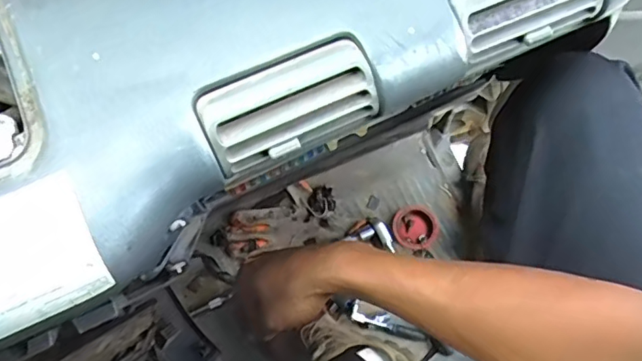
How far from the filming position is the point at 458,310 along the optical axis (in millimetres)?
395

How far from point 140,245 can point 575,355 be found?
276mm

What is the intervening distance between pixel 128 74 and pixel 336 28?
12.8cm

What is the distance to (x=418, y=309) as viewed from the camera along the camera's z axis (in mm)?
416

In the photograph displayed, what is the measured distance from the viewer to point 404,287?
1.378ft

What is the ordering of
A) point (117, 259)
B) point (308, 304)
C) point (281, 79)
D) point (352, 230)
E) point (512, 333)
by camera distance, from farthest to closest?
point (352, 230) > point (308, 304) > point (512, 333) > point (281, 79) > point (117, 259)

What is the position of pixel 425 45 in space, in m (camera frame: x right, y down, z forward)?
(0.065, -0.084, 0.335)

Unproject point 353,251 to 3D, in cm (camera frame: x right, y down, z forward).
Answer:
(2.8, 6.0, 46.0)

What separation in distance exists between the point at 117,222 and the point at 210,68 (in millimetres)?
105

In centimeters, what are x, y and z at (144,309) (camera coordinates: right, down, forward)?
(-23.9, 17.4, 73.5)

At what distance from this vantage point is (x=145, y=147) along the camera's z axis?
1.005 ft

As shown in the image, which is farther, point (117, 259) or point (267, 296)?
point (267, 296)

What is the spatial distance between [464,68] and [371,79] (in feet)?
0.216

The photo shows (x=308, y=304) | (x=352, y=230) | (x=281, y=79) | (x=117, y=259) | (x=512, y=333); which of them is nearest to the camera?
(x=117, y=259)

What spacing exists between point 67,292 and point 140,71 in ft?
0.431

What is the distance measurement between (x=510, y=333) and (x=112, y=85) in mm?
303

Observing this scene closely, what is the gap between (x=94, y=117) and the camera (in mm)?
310

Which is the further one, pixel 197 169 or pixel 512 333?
pixel 512 333

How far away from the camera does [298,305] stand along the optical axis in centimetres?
48.0

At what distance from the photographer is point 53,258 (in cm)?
28.6

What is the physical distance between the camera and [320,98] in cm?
33.1

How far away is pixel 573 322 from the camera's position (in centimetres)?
34.5

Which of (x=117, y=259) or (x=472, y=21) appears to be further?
(x=472, y=21)
